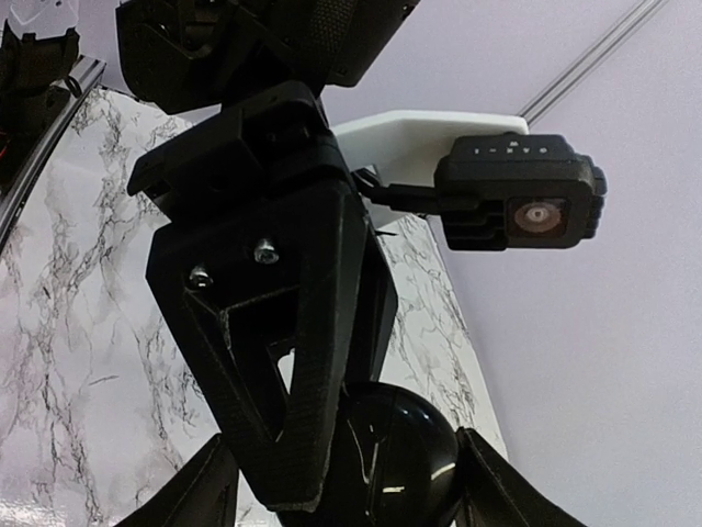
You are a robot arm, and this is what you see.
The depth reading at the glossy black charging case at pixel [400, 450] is 7.9 centimetres.
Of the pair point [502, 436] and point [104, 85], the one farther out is point [502, 436].
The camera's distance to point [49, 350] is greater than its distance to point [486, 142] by 13.8 centimetres.
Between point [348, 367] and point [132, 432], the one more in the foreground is point [348, 367].
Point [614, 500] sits 37.3 centimetres from the camera.
